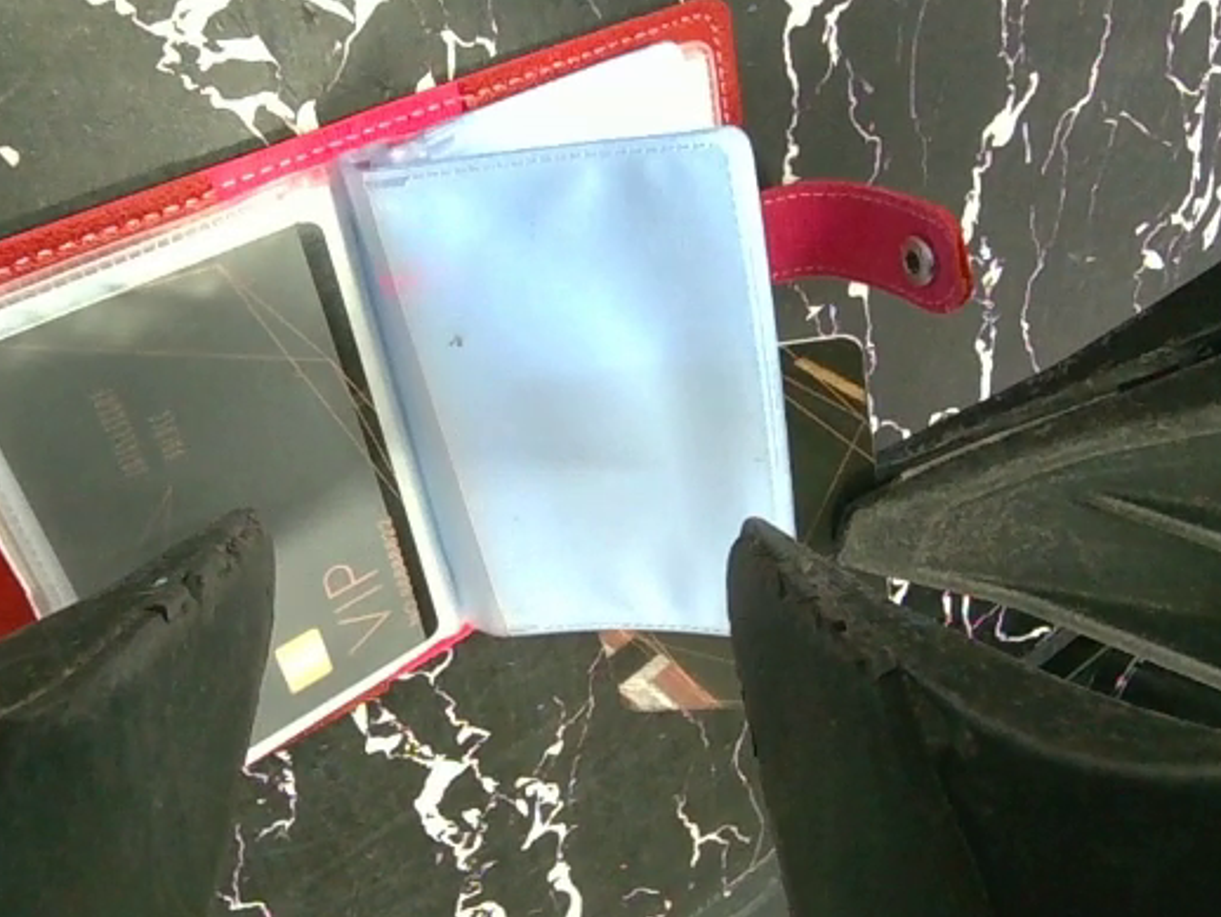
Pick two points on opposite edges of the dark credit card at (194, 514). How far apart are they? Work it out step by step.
Real size ≈ 5.3 cm
Edge pixels: (61, 566), (382, 441)
Size in the image = √((382 - 61)² + (566 - 441)²) = 344 px
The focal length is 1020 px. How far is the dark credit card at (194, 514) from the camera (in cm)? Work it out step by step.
Depth = focal length × real size / size in the image = 1020 × 5.3 / 344 = 15.7 cm
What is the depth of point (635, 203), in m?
0.141
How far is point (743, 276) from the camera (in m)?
0.142
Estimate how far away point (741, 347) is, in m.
0.147
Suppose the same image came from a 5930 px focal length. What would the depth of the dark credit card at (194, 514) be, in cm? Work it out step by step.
Depth = focal length × real size / size in the image = 5930 × 5.3 / 344 = 91.4 cm
